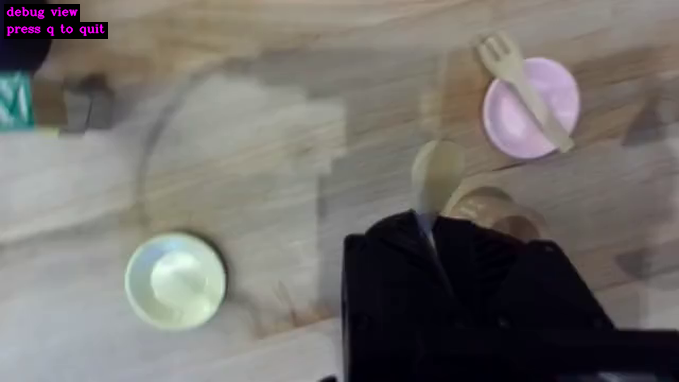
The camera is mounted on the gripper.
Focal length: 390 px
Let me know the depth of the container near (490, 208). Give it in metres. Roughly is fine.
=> about 0.29 metres
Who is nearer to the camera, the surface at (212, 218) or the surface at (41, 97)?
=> the surface at (41, 97)
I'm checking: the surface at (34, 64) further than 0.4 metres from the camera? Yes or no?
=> no
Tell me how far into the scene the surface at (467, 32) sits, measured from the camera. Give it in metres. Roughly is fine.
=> about 0.31 metres
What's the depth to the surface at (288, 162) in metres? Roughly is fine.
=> about 0.32 metres
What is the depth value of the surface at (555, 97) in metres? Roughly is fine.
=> about 0.32 metres
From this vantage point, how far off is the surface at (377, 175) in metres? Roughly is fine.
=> about 0.33 metres
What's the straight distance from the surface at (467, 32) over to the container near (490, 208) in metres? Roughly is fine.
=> about 0.14 metres
